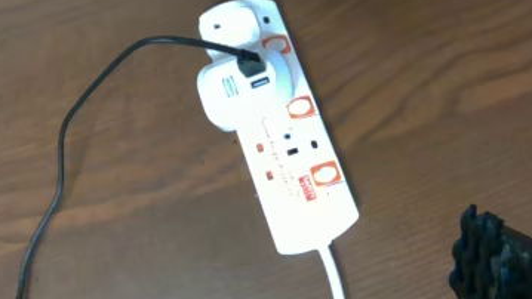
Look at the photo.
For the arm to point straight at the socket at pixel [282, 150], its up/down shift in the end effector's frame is 0.11 metres down.
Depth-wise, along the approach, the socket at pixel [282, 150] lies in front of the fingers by 0.25 metres.
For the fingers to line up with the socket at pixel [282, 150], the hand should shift 0.06 metres to the right.
